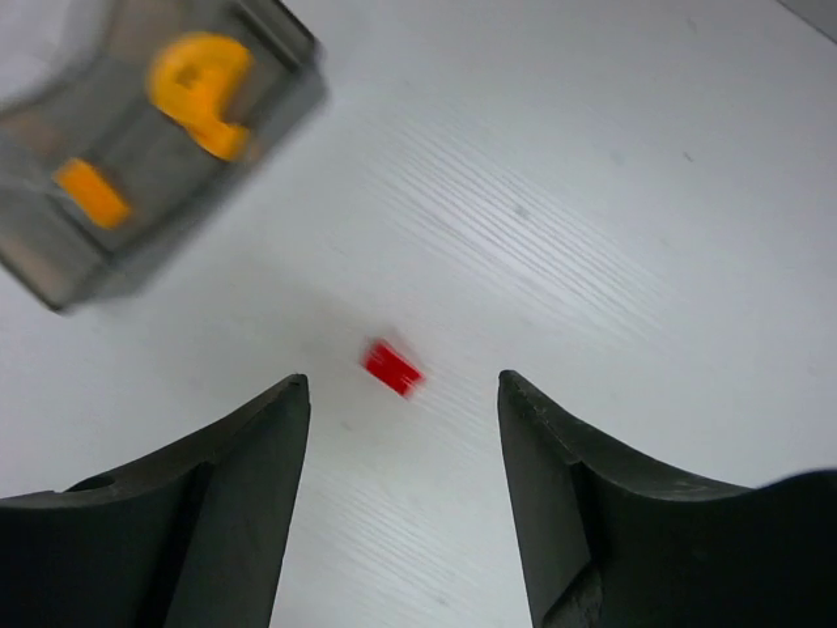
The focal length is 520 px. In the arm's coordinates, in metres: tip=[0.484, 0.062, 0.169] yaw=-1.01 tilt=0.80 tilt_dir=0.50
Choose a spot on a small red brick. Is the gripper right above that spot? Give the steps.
Small red brick: pixel (392, 368)
Going straight down, the gripper lands at: (396, 334)
Offset right in the picture ≈ -0.002 m
Offset up in the picture ≈ -0.019 m
Picture right, in the arm's axes = (cos(yaw), sin(yaw)) = (cos(-1.01), sin(-1.01)) = (0.532, -0.847)
Picture up, in the arm's axes = (-sin(yaw), cos(yaw)) = (0.847, 0.532)
Move = offset right · picture right + offset up · picture up = -0.002 · (0.532, -0.847) + (-0.019) · (0.847, 0.532) = (-0.017, -0.008) m
New position = tip + move = (0.484, 0.062) + (-0.017, -0.008) = (0.467, 0.054) m
Distance to move = √((-0.017)² + (-0.008)²) = 0.019 m
Lined up (within 0.02 m)? 0.019 < 0.02, so yes
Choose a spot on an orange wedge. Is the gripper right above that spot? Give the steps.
Orange wedge: pixel (199, 89)
Going straight down, the gripper lands at: (396, 334)
Offset right in the picture ≈ -0.095 m
Offset up in the picture ≈ 0.125 m
Picture right, in the arm's axes = (cos(yaw), sin(yaw)) = (cos(-1.01), sin(-1.01)) = (0.532, -0.847)
Picture up, in the arm's axes = (-sin(yaw), cos(yaw)) = (0.847, 0.532)
Move = offset right · picture right + offset up · picture up = -0.095 · (0.532, -0.847) + 0.125 · (0.847, 0.532) = (0.055, 0.147) m
New position = tip + move = (0.484, 0.062) + (0.055, 0.147) = (0.539, 0.209) m
Distance to move = √(0.055² + 0.147²) = 0.157 m
Lined up (within 0.02 m)? 0.157 ≥ 0.02, so no
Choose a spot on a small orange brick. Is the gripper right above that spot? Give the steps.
Small orange brick: pixel (92, 192)
Going straight down, the gripper lands at: (396, 334)
Offset right in the picture ≈ -0.157 m
Offset up in the picture ≈ 0.077 m
Picture right, in the arm's axes = (cos(yaw), sin(yaw)) = (cos(-1.01), sin(-1.01)) = (0.532, -0.847)
Picture up, in the arm's axes = (-sin(yaw), cos(yaw)) = (0.847, 0.532)
Move = offset right · picture right + offset up · picture up = -0.157 · (0.532, -0.847) + 0.077 · (0.847, 0.532) = (-0.018, 0.174) m
New position = tip + move = (0.484, 0.062) + (-0.018, 0.174) = (0.466, 0.236) m
Distance to move = √((-0.018)² + 0.174²) = 0.175 m
Lined up (within 0.02 m)? 0.175 ≥ 0.02, so no
